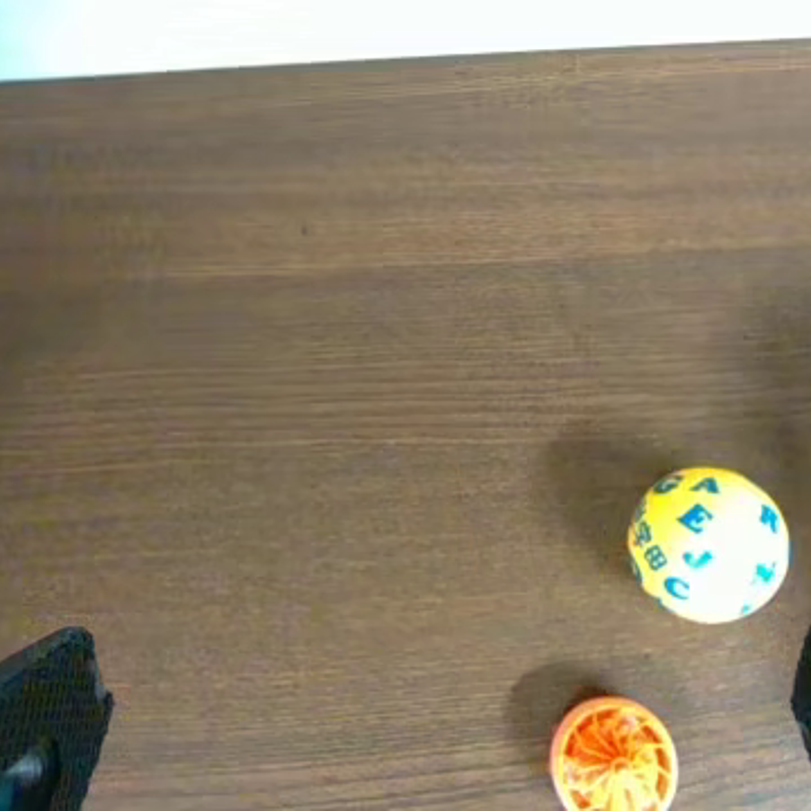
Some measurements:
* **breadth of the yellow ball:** 0.064 m
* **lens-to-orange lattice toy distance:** 0.300 m
